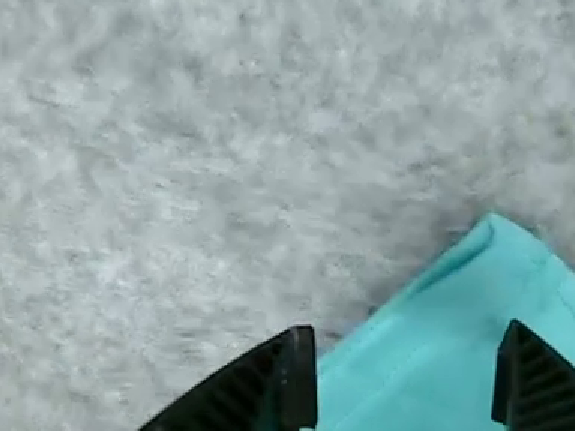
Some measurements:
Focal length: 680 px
How far away does the point at 107,355 sit from the point where this was shot?
Answer:
Somewhere near 18.1 centimeters.
How far away does the point at 185,353 sit from the point where this was shot?
Answer:
Somewhere near 17.7 centimeters.
How far away does the point at 167,68 sit from the point where this was shot?
Answer:
Somewhere near 14.3 centimeters.
How far away does the point at 227,212 sit from the point where this was shot?
Answer:
Somewhere near 15.6 centimeters.
How far away does the point at 572,209 sit from the point where this was shot?
Answer:
Somewhere near 14.4 centimeters.
How far away does the point at 71,248 sit from the point where this was shot?
Answer:
Somewhere near 16.7 centimeters.
What is the distance between the camera and the point at 141,149?
Answer:
About 15.2 centimeters.
distance the point at 71,248 and the point at 107,355
Answer:
It's about 3.2 centimeters.
